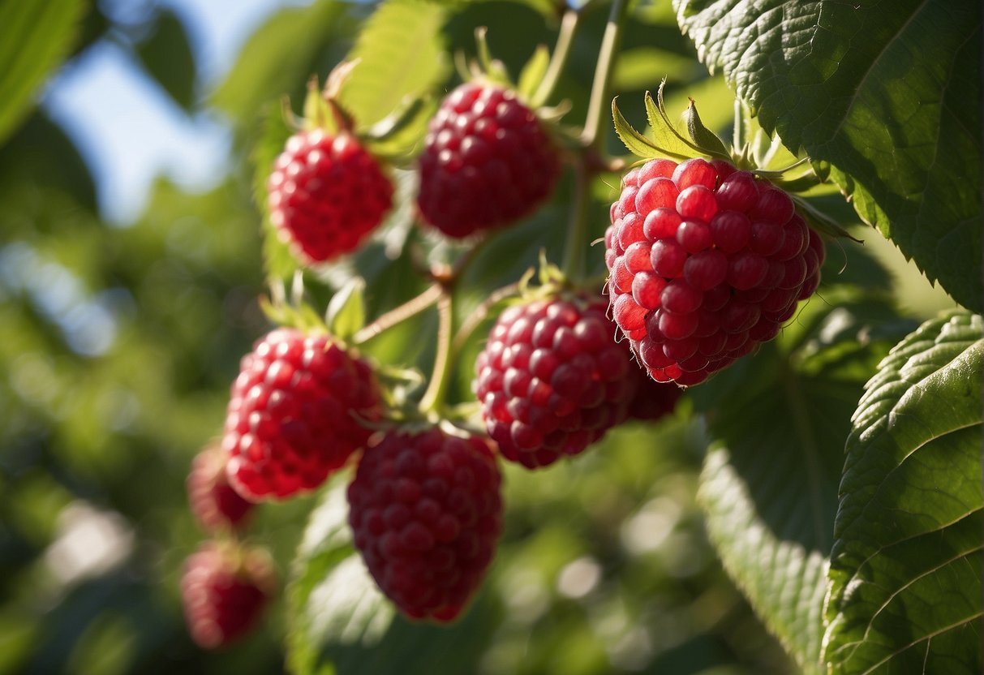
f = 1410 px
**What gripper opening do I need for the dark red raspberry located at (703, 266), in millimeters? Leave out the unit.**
20

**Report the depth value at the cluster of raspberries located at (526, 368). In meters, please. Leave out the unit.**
0.15

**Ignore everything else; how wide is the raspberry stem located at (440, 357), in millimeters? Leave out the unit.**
2

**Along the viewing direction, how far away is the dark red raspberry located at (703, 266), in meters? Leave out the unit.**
0.12

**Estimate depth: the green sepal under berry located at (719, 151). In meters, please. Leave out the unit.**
0.13

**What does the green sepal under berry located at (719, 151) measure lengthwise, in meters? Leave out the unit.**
0.03

